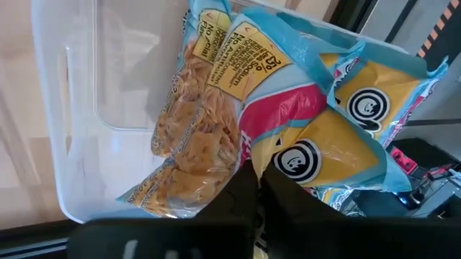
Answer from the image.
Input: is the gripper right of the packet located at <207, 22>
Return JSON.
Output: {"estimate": true}
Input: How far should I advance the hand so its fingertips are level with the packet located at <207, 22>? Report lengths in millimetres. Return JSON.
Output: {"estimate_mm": 39}
